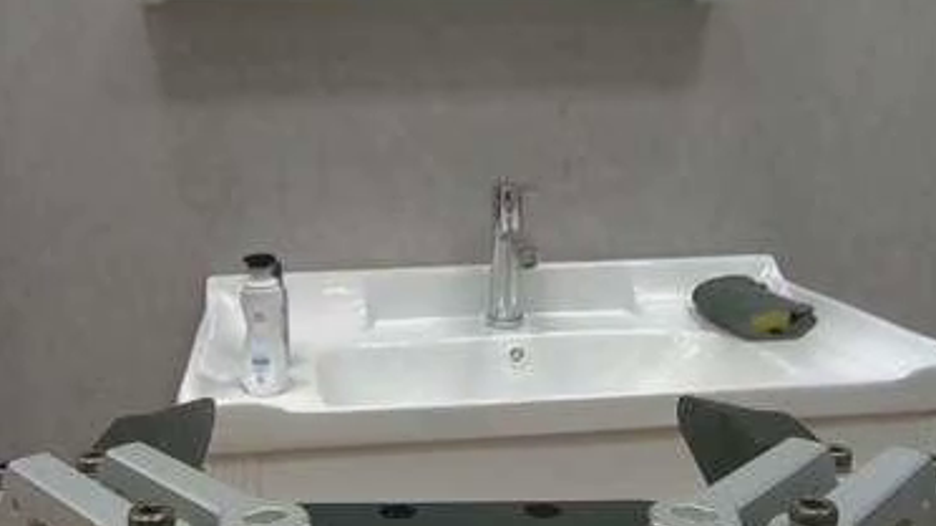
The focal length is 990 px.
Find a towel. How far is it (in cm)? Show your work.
Position in the image: (753, 305)
Opposite edges: (698, 286), (800, 334)
Span in the image = √((800 - 698)² + (334 - 286)²) = 113 px
Real span ≈ 14.6 cm
Distance from the camera = focal length × real span / span in the image = 990 × 14.6 / 113 = 127.9 cm
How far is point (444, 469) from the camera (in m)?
0.937
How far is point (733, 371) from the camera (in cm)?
117.5
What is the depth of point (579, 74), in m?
1.395
